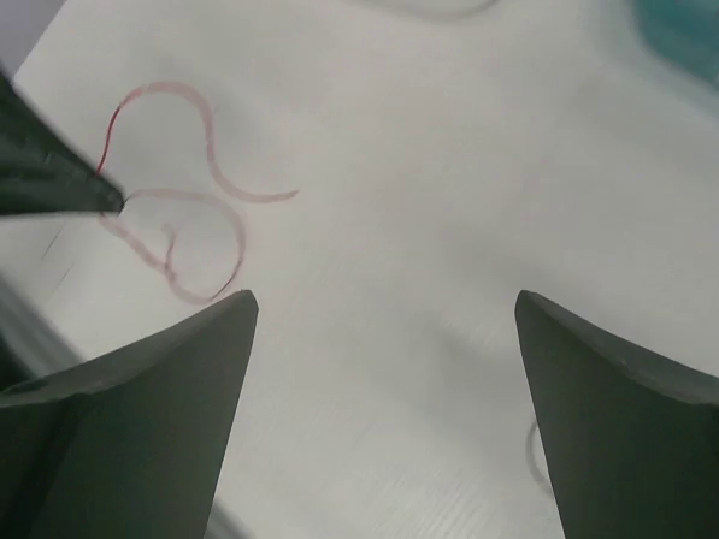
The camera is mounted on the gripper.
Ignoring sideways offset, the translucent teal plastic tub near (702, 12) is ahead of the fingertips along the approach axis by thirty centimetres.
To grasp the translucent teal plastic tub, the jaws have to slide right.
